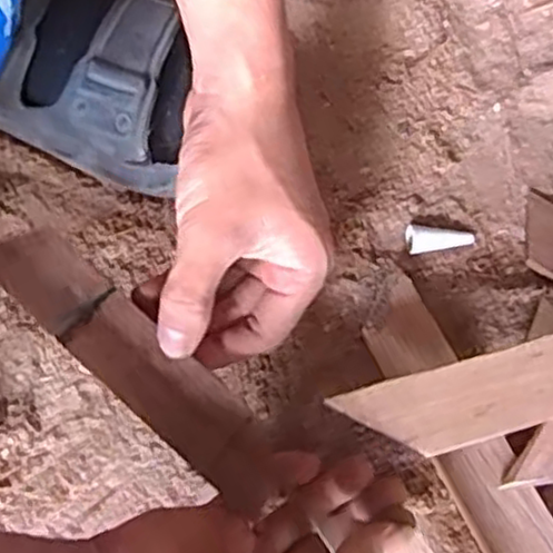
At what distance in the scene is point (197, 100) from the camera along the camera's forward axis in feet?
1.154

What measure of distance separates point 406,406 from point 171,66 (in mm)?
218

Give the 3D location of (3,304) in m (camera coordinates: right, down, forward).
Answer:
(-0.145, 0.015, 0.423)

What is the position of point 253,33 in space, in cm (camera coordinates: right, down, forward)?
(-1.0, -10.1, 33.1)

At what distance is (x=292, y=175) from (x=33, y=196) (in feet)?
0.564

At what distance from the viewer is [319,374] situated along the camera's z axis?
15.69 inches

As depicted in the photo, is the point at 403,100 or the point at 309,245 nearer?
the point at 309,245

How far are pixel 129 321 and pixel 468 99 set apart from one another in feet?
0.785

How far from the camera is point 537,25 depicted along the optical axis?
47.7cm

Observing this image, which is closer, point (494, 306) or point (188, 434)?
point (188, 434)

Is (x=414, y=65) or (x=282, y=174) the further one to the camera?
(x=414, y=65)

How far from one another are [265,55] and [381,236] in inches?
5.44

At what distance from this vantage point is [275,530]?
356 mm

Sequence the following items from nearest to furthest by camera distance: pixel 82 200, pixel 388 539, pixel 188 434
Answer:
1. pixel 388 539
2. pixel 188 434
3. pixel 82 200

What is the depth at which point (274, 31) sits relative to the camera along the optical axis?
1.102 feet

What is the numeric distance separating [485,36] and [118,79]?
0.227 metres

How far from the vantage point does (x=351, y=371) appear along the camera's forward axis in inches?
15.79

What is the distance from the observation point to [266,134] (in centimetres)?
33.7

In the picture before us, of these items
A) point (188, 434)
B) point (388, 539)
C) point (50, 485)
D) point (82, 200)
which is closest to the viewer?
point (388, 539)

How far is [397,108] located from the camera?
45.6 cm

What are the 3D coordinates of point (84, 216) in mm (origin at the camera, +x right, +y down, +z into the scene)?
(-107, -33, 441)

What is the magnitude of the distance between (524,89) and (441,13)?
0.230ft

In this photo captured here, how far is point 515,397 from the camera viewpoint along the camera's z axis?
1.136 ft
